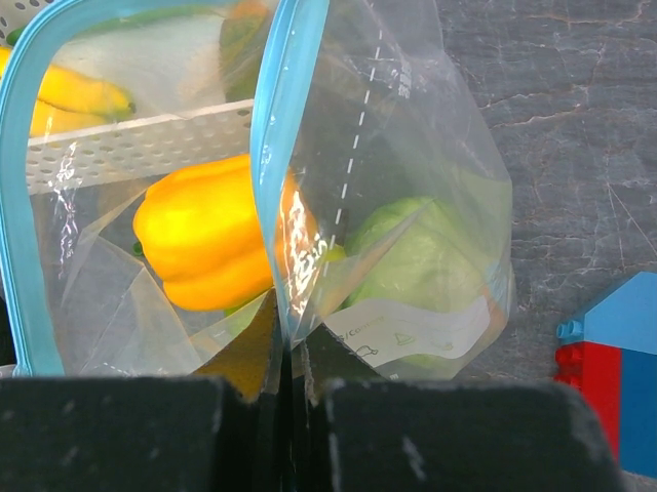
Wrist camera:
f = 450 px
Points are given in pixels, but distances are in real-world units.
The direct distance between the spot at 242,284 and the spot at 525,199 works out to 22.7 cm.
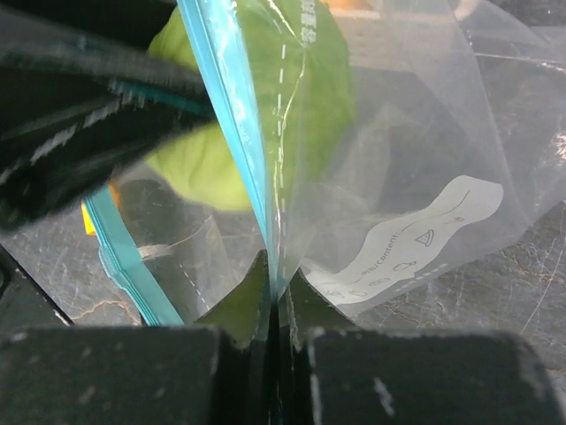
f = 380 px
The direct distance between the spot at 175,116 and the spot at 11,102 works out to 4.5 cm.
